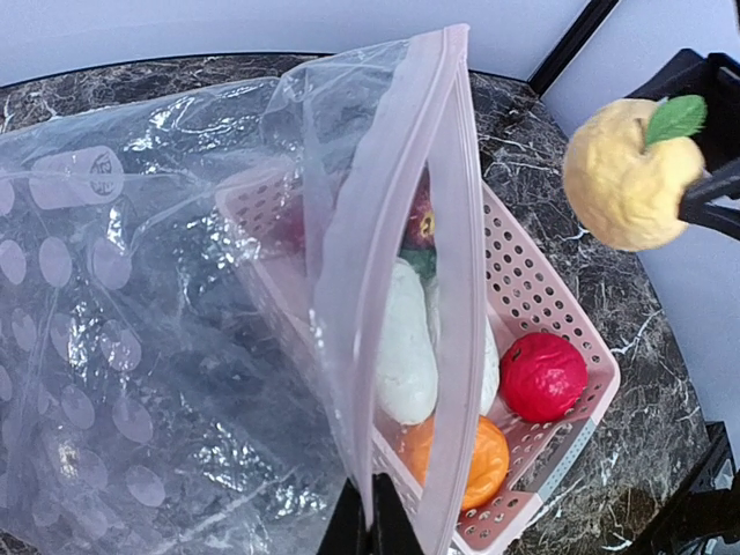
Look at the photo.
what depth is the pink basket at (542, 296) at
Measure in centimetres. 31.1 cm
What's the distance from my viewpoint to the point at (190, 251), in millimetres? 280 mm
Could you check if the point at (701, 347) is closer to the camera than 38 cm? No
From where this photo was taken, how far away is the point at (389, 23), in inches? 19.1 in
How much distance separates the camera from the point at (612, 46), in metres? 0.529 m
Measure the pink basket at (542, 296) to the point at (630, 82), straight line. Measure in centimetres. 52.0 cm
